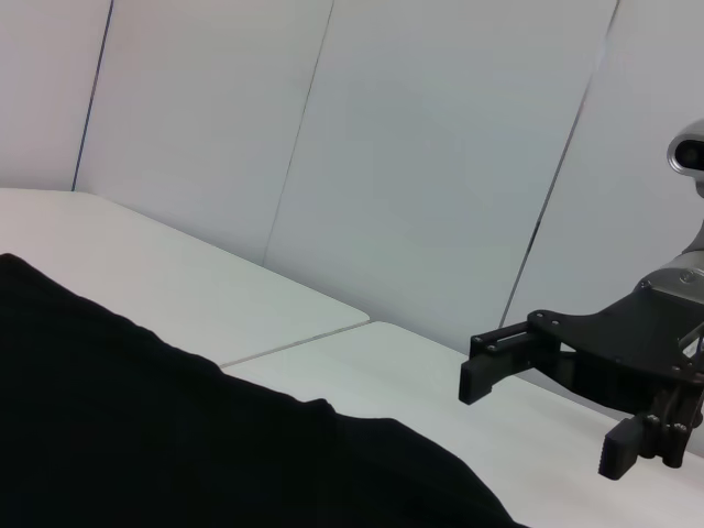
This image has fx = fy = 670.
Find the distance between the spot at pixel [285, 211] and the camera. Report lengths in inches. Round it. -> 40 in
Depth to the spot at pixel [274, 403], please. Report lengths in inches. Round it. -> 22 in
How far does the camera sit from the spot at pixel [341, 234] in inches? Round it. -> 39 in
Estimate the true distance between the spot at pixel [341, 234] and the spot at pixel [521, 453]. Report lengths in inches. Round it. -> 17 in
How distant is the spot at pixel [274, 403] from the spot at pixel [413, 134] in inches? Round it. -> 20 in
